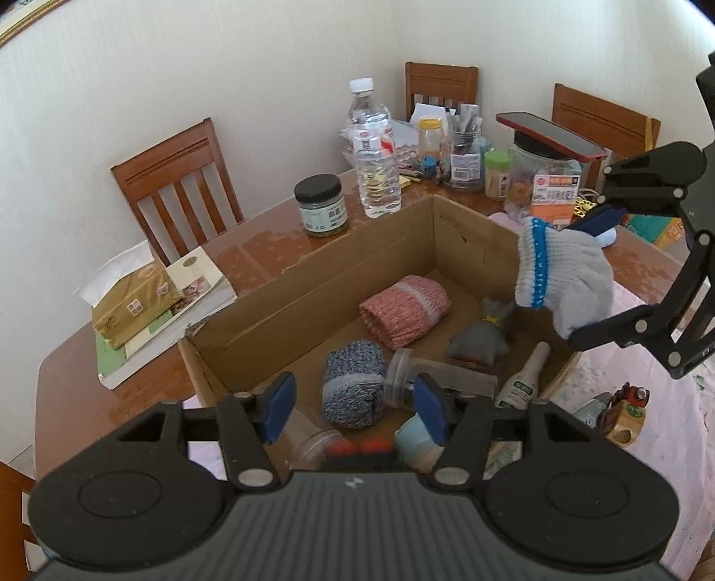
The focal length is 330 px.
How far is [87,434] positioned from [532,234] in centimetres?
52.2

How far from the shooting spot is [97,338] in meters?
0.401

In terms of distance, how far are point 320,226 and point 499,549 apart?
0.482m

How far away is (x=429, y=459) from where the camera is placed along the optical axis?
0.220 meters

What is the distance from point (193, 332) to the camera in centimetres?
25.8

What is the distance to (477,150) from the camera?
48.7 cm

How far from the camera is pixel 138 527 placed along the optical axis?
0.039 metres

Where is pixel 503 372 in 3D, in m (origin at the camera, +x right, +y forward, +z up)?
(0.144, 0.291, -0.069)

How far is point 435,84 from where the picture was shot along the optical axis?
3.757 ft

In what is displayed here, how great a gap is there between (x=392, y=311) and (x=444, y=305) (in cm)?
5.8

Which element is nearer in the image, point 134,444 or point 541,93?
point 134,444

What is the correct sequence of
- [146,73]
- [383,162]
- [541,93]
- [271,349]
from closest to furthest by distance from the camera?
[271,349], [383,162], [146,73], [541,93]

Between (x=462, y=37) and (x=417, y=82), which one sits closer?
(x=462, y=37)

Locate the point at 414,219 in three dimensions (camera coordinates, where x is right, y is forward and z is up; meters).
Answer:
(0.065, 0.344, 0.086)

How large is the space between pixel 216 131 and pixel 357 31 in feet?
2.375

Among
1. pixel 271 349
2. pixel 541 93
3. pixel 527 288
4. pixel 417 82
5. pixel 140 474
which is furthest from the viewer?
pixel 417 82

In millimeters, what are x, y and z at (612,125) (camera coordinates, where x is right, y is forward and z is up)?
(778, 663, 523)

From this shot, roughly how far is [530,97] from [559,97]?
5.53 inches

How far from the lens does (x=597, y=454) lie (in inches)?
2.23

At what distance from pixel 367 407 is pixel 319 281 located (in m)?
0.127

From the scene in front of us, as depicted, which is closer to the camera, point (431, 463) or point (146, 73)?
point (431, 463)

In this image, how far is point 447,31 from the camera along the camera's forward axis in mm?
961

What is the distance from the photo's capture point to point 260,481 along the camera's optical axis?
58mm
